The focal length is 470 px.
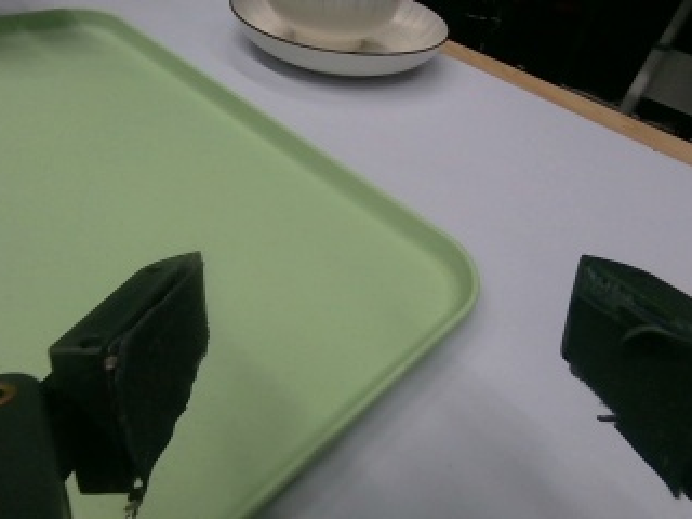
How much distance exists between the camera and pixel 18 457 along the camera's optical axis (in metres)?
0.050

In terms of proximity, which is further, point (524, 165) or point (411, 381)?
point (524, 165)

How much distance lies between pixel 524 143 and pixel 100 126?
0.276m

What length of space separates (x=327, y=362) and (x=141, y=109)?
0.211 m

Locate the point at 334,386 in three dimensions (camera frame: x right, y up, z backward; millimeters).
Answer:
(-5, -47, -175)

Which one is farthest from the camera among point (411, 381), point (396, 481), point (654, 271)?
point (654, 271)

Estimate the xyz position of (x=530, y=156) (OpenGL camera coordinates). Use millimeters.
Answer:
(125, 69, -319)

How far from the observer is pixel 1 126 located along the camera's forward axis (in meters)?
0.262

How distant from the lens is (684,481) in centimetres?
7.1

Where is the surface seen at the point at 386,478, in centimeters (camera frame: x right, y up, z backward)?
(1.3, -7.3, -15.5)

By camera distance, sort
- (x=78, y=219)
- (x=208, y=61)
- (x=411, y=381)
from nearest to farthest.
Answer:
(x=411, y=381), (x=78, y=219), (x=208, y=61)

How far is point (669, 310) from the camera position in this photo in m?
0.073

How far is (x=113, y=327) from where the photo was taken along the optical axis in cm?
6.6

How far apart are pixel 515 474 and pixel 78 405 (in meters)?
0.148

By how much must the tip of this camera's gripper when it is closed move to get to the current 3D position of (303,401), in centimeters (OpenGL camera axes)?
(-2.2, -4.3, -5.7)

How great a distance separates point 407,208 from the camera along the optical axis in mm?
236

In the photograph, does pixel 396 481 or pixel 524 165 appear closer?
pixel 396 481

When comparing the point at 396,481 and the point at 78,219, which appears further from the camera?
the point at 78,219

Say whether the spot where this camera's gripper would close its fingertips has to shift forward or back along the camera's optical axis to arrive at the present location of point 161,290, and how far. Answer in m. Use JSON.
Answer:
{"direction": "back", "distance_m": 0.035}

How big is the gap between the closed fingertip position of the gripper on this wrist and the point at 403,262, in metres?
0.114

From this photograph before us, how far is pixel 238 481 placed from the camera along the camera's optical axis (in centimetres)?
14.8

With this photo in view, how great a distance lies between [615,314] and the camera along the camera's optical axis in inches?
3.24

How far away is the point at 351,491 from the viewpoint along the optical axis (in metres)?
0.151

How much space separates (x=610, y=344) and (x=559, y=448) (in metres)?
0.107

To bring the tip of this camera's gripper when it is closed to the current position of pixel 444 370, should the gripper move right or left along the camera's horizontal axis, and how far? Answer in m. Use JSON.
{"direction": "right", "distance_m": 0.032}

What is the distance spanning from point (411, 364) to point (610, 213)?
0.184 m

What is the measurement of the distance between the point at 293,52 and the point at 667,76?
60.84 inches
